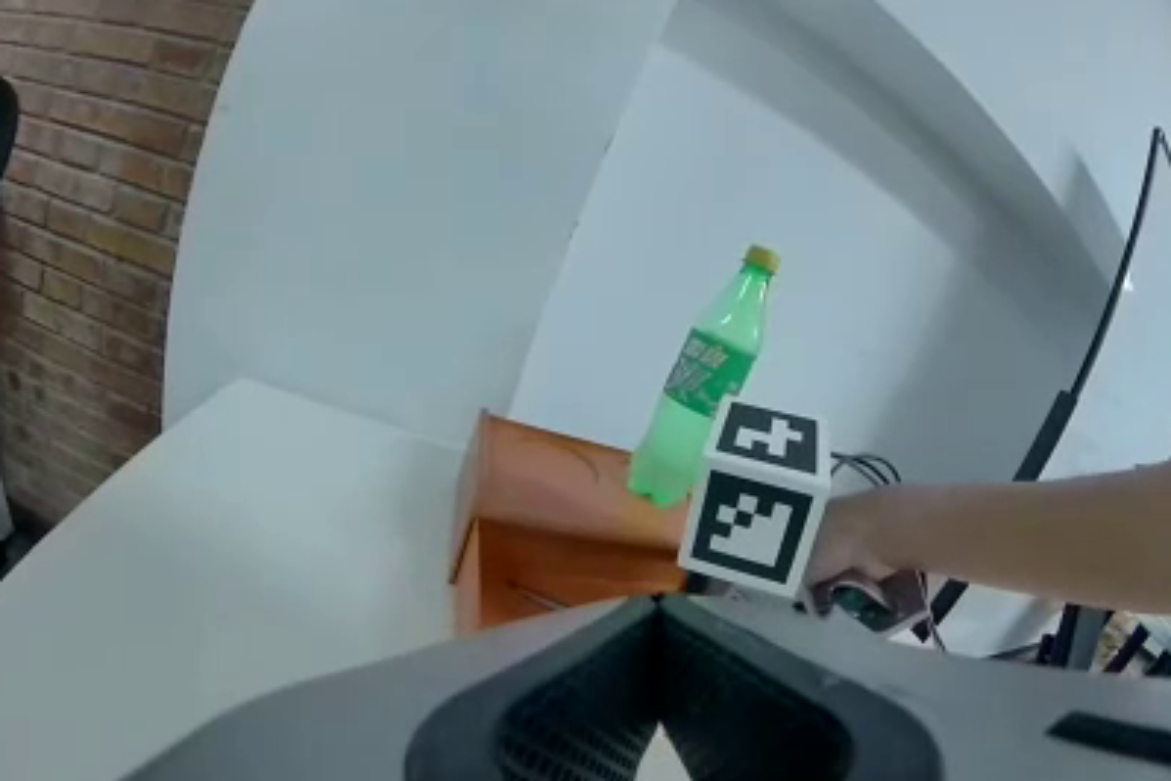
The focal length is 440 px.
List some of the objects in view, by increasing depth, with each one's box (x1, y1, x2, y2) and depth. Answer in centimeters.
- white marker cube: [678, 396, 833, 599]; 20.2 cm
- brown wooden box: [449, 414, 687, 634]; 29.8 cm
- green plastic bottle: [628, 247, 781, 508]; 34.7 cm

